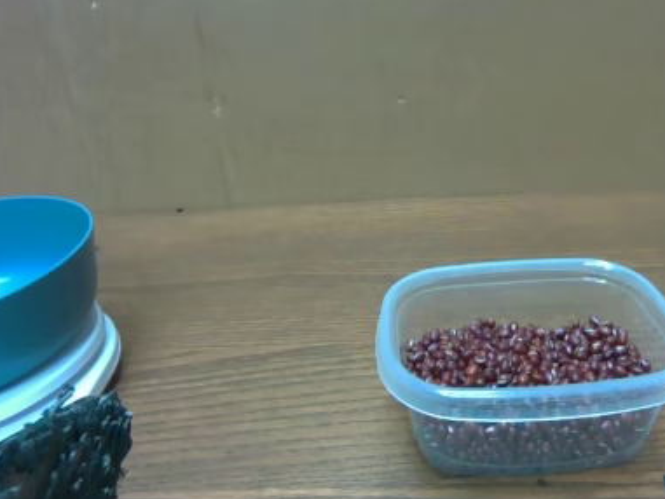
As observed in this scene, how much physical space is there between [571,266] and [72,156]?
0.536 metres

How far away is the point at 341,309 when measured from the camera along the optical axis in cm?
45.2

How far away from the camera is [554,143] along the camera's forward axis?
0.578 m

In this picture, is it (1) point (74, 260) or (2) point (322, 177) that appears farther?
(2) point (322, 177)

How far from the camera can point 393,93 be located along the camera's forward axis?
572 millimetres

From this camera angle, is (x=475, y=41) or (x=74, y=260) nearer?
(x=74, y=260)

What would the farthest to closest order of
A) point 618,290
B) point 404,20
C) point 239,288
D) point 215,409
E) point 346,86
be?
1. point 346,86
2. point 404,20
3. point 239,288
4. point 215,409
5. point 618,290

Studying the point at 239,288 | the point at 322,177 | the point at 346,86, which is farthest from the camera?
the point at 322,177

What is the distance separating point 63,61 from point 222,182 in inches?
7.56

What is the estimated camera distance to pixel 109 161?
0.641 m

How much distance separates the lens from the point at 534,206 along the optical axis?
57.4 centimetres

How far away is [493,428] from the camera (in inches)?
10.49

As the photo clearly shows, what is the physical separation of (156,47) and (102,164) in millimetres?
147

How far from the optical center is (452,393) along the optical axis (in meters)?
0.253

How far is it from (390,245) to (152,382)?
9.42 inches

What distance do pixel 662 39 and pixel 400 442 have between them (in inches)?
18.45

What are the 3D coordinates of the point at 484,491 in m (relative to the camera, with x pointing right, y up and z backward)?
(0.079, -0.125, -0.291)

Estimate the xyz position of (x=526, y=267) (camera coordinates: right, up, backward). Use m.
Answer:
(0.119, -0.011, -0.338)

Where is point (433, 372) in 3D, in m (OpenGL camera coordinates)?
(0.057, -0.069, -0.316)

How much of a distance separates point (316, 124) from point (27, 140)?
30.9cm

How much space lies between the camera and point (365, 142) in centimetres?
60.0

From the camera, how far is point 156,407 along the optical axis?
1.248 feet
